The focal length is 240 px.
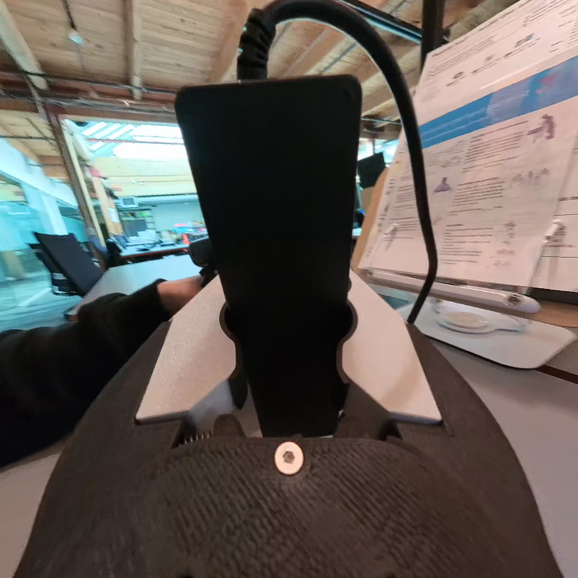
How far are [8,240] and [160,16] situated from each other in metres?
4.403

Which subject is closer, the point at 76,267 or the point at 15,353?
the point at 15,353

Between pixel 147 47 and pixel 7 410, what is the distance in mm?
5069

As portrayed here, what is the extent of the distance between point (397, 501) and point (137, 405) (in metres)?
0.062

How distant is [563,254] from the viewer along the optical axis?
24.3cm

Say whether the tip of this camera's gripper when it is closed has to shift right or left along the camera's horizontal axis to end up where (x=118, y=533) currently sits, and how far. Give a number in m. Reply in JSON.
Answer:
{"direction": "left", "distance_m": 0.028}

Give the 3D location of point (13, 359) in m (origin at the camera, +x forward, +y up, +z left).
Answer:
(0.277, -0.081, 0.315)

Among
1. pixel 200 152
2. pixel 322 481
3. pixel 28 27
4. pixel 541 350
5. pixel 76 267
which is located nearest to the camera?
pixel 322 481

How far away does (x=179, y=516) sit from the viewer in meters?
0.042

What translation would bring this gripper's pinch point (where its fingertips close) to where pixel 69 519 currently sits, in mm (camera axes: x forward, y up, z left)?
(-108, -57, 40)

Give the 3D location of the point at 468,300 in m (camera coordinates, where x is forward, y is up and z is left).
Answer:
(0.293, -0.014, -0.217)

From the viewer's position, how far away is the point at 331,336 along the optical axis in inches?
3.93

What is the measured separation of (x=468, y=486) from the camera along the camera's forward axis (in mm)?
49

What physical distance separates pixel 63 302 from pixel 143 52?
3982 mm

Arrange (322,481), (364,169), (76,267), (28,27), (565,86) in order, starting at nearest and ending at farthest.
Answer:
1. (322,481)
2. (565,86)
3. (76,267)
4. (364,169)
5. (28,27)

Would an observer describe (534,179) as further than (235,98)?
Yes

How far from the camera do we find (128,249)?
11.050ft

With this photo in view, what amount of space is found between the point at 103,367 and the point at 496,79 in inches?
25.92

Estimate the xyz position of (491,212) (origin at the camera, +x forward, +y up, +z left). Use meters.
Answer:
(0.303, 0.095, -0.253)

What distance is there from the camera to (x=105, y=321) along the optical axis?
12.09 inches

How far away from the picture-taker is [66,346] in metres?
0.294

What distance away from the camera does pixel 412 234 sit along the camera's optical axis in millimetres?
384

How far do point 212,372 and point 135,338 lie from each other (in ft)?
1.001

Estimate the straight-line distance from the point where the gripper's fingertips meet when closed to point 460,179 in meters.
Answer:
0.341

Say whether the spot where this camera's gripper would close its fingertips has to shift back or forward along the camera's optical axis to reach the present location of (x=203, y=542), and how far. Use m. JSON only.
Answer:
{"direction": "back", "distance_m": 0.113}

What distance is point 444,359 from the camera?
3.00 inches
